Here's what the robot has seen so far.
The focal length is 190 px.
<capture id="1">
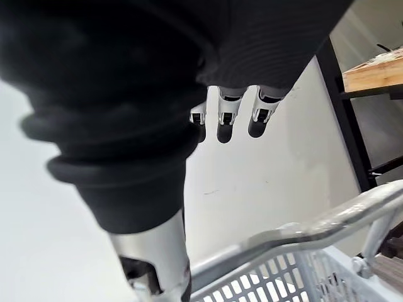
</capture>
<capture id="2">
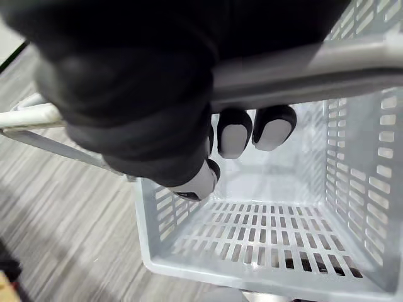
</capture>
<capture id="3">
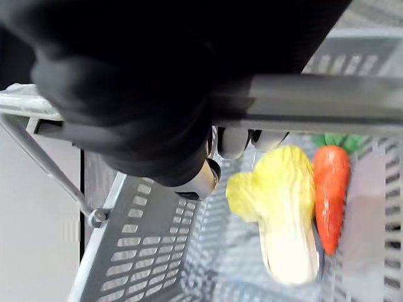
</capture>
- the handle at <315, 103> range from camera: 5.7 cm.
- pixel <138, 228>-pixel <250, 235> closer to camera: Pixel <138, 228>.
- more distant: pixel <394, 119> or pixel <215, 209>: Pixel <215, 209>.
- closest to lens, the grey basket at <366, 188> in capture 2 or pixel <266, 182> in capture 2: The grey basket at <366, 188> in capture 2.
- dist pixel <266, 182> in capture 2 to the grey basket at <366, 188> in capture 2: 15.4 cm.
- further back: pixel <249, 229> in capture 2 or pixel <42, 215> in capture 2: Pixel <42, 215> in capture 2.
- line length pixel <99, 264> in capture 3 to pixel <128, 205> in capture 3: 6.4 cm.
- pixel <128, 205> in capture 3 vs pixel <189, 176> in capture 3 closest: Pixel <189, 176> in capture 3.
